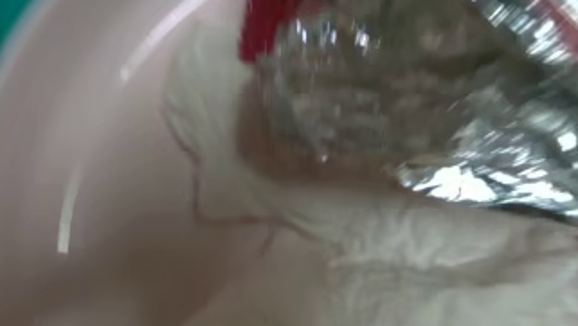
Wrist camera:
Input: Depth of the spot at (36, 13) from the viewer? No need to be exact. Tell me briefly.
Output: About 11 cm.
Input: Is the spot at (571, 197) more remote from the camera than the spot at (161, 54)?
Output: No
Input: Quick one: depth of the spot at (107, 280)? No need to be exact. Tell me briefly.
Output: Roughly 12 cm from the viewpoint.
